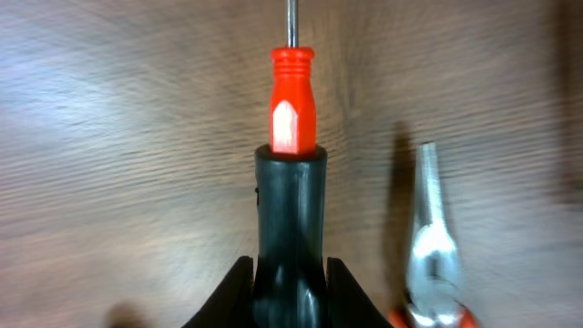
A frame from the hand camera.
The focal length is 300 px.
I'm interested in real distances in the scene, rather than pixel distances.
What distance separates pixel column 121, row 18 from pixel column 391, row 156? Around 3.6 inches.
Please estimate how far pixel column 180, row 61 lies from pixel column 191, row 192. Around 1.7 inches.
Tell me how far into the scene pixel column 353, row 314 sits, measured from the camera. Around 2.4 inches.
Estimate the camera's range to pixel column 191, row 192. Around 4.1 inches.
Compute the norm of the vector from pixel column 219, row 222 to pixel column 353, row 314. Around 2.4 inches.
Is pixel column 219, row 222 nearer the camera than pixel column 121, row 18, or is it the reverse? Pixel column 121, row 18.
